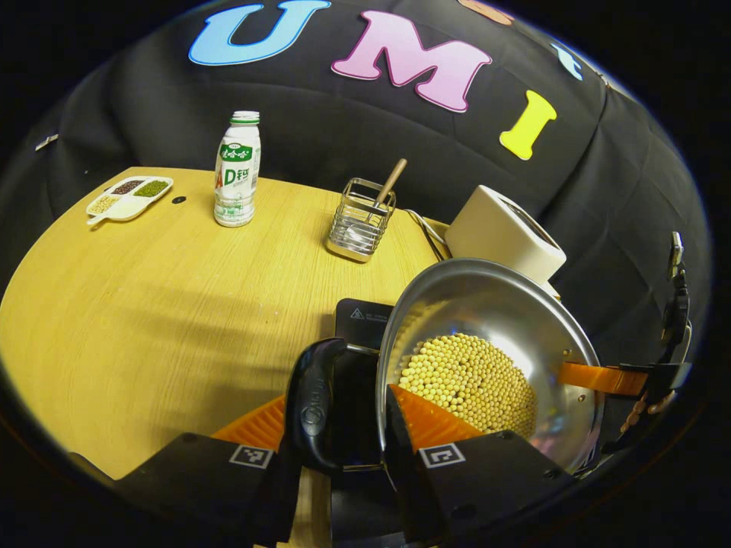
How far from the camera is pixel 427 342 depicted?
0.709 feet

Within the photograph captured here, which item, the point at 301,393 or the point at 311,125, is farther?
the point at 311,125

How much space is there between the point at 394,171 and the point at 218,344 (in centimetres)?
36.9

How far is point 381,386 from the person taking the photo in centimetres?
10.5

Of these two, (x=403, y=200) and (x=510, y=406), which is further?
(x=403, y=200)

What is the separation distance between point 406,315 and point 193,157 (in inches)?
25.43

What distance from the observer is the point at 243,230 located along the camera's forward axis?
0.34 m

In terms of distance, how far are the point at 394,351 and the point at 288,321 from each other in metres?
0.13

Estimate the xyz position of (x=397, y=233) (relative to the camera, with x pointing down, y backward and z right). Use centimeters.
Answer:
(-9.1, -47.3, 6.3)

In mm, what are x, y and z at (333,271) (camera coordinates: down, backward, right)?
(-4, -334, -45)

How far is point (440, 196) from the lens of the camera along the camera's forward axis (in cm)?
64.9

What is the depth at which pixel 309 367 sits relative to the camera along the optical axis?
0.309 ft

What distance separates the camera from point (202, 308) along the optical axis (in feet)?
0.72

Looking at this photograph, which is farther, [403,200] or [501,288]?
[403,200]

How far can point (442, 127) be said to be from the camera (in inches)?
19.53

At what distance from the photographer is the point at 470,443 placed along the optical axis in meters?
0.06

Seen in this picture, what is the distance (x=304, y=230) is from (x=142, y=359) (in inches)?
12.56
